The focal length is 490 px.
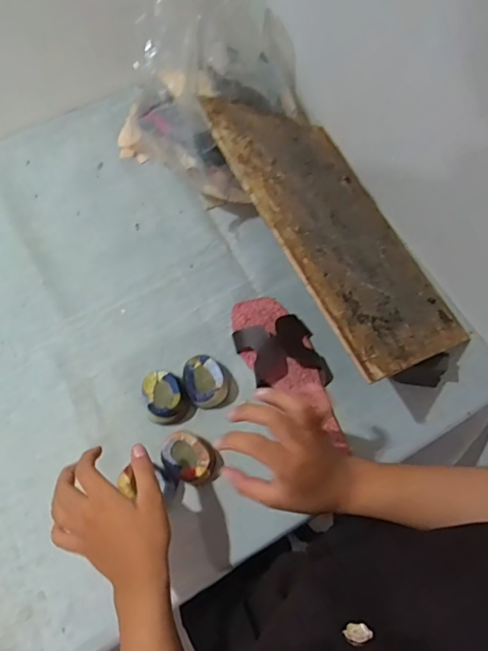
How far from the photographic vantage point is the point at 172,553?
535 millimetres

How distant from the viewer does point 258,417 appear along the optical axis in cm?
39.8

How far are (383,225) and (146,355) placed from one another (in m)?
0.366

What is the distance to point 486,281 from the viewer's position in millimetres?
545

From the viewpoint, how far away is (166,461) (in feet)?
1.751

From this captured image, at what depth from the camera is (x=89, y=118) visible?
0.753m

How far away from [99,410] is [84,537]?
0.182 meters

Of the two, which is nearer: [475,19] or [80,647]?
[475,19]

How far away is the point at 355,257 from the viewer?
1.837 ft

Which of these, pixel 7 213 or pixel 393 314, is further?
pixel 7 213

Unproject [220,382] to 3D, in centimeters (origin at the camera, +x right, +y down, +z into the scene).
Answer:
(-2.8, 6.7, 56.9)

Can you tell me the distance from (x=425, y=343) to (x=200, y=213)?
0.353m

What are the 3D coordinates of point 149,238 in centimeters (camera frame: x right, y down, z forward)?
(-13.1, -12.2, 68.0)

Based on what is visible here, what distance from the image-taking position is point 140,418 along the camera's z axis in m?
0.600

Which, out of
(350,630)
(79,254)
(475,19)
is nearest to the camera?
(350,630)

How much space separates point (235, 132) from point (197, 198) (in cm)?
16.0

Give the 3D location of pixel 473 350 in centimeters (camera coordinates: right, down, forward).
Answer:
(29.1, 3.2, 62.0)

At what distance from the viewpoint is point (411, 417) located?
1.944 feet

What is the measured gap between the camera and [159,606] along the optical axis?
1.324 feet

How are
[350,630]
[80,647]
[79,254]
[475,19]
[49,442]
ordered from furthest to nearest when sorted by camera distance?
[79,254]
[49,442]
[80,647]
[475,19]
[350,630]

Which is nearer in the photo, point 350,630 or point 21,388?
point 350,630

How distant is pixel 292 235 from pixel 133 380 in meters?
0.275

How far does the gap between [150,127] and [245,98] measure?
0.134m
